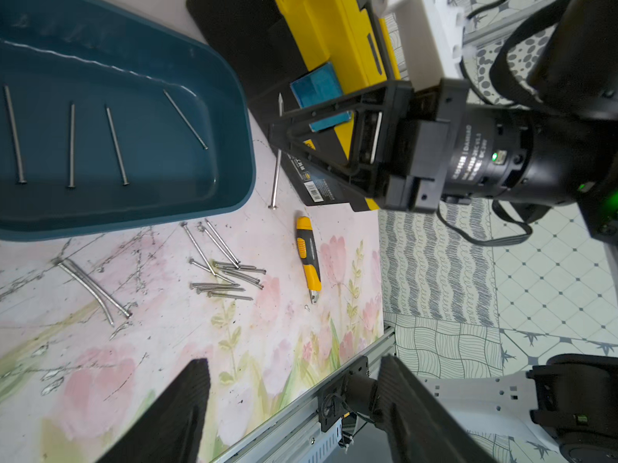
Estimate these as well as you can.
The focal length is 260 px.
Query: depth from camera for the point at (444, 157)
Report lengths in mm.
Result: Approximately 138 mm.
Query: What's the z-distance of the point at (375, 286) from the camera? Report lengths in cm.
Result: Approximately 73.1 cm.
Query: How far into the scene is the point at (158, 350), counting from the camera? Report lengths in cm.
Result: Approximately 27.2 cm.
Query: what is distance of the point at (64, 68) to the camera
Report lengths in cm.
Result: Approximately 21.3 cm.
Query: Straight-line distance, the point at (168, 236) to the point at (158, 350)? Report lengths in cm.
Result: Approximately 11.5 cm.
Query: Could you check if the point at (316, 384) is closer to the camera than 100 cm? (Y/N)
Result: Y.
